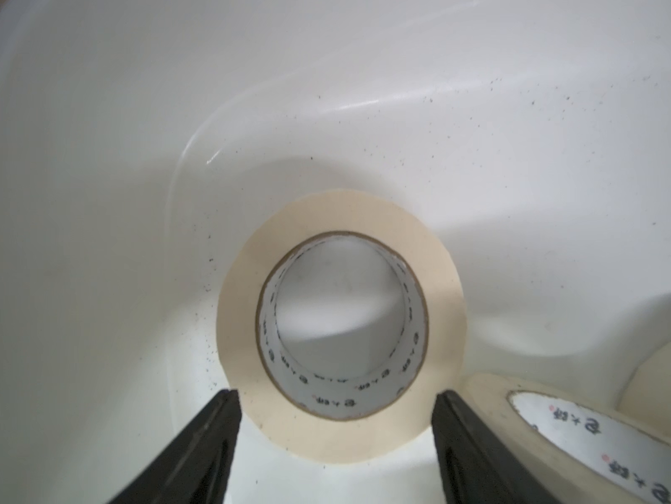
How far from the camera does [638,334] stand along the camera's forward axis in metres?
0.15

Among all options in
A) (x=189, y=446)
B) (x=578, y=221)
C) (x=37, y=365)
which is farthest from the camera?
(x=578, y=221)

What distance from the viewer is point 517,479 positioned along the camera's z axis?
0.203ft

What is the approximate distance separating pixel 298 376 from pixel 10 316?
10.9 cm

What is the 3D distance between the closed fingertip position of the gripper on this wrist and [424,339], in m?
0.04

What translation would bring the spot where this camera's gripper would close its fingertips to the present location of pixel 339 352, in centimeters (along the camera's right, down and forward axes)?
(-0.1, 0.4, 6.3)

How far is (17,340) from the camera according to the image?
0.327 ft

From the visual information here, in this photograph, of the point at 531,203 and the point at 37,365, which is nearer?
the point at 37,365

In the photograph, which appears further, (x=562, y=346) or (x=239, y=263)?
(x=562, y=346)

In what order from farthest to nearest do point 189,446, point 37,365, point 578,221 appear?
point 578,221 > point 37,365 > point 189,446

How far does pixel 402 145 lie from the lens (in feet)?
0.51

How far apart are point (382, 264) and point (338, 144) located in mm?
67

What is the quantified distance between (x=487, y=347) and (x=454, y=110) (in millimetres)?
126

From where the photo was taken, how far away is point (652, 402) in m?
0.14

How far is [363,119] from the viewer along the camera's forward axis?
0.509 ft

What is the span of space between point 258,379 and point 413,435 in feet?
0.22

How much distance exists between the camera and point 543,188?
0.15 m

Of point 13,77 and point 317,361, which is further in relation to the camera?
point 317,361

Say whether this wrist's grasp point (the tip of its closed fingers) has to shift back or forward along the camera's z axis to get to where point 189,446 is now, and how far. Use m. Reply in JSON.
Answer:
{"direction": "back", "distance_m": 0.023}

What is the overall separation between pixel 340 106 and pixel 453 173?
0.07 m

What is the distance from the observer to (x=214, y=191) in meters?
0.16

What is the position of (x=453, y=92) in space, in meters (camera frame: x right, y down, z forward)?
(0.066, -0.083, 0.153)

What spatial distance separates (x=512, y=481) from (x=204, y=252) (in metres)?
0.16

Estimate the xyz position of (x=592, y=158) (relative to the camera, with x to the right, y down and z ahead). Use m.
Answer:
(0.146, -0.050, 0.154)

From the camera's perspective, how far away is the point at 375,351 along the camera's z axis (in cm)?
15.9

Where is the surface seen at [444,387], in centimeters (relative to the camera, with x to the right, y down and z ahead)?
(4.5, 5.2, 11.6)

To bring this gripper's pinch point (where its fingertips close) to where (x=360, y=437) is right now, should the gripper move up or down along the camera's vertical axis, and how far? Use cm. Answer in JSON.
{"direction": "down", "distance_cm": 2.3}
